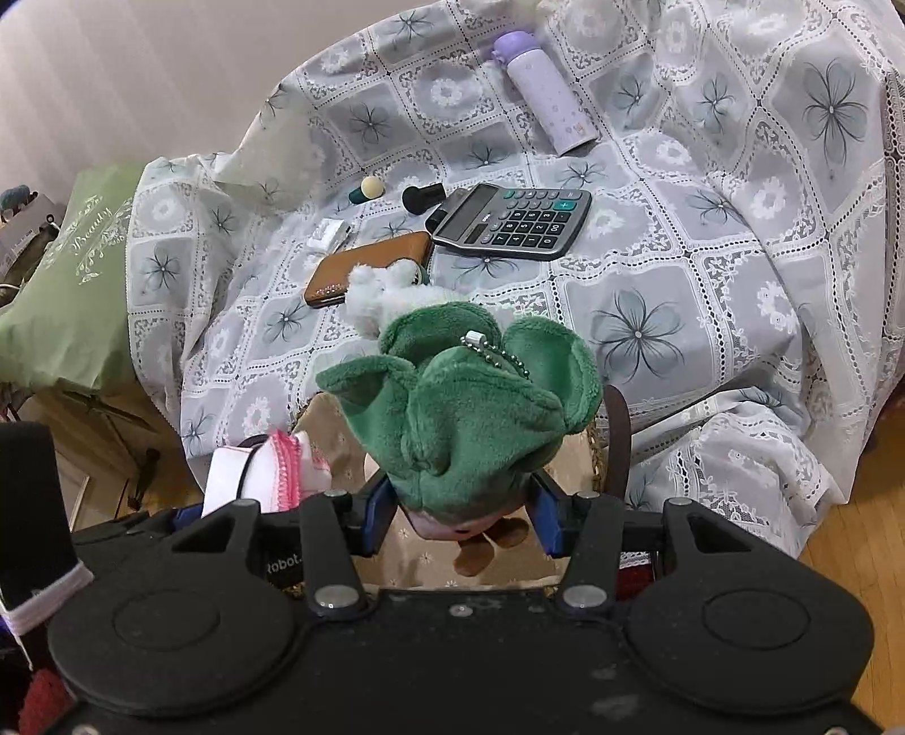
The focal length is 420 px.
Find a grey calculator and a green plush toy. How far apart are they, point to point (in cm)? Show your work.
Grey calculator: at (485, 217), depth ~ 43.6 cm
Green plush toy: at (460, 406), depth ~ 10.5 cm
Offset across the image ~ 17.7 cm
Depth offset = 43.6 - 10.5 = 33.1 cm
Total distance = sqrt(offset across the image**2 + depth offset**2) = sqrt(17.7**2 + 33.1**2) = 37.5 cm
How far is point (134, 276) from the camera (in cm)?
45.6
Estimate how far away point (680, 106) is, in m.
0.36
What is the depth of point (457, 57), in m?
0.48
